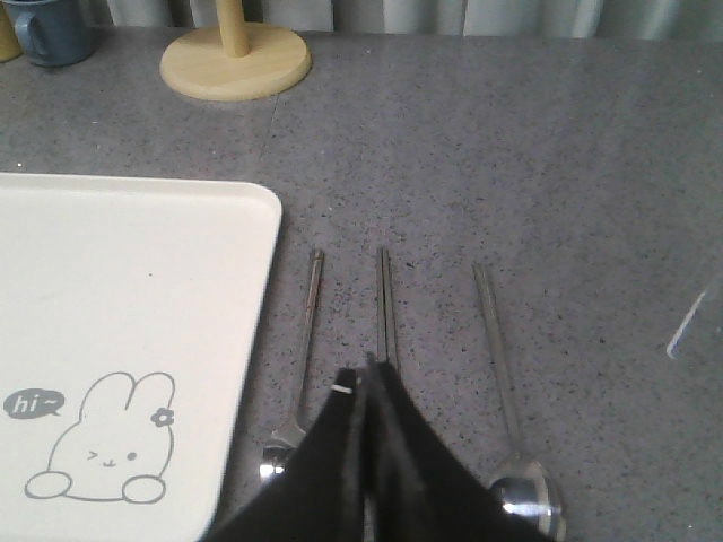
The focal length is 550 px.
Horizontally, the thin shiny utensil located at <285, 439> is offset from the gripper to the left.
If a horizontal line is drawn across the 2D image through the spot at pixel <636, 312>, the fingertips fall below it.
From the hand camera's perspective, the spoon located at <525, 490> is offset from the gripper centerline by 5.1 inches down.
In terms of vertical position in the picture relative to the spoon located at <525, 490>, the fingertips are further up.
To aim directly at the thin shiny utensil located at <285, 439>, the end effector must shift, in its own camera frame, down.
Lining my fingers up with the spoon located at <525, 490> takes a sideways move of 3.1 inches right.
